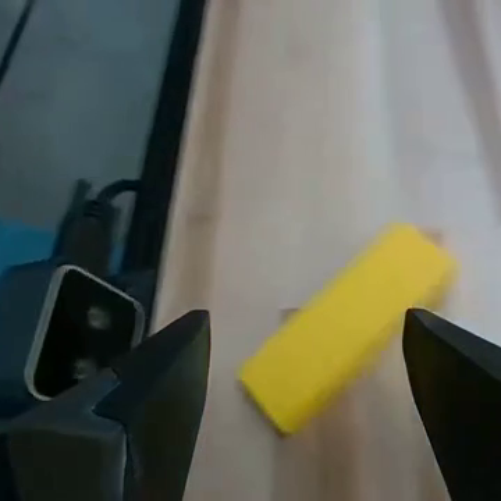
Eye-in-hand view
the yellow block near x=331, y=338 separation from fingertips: 1.4 in.
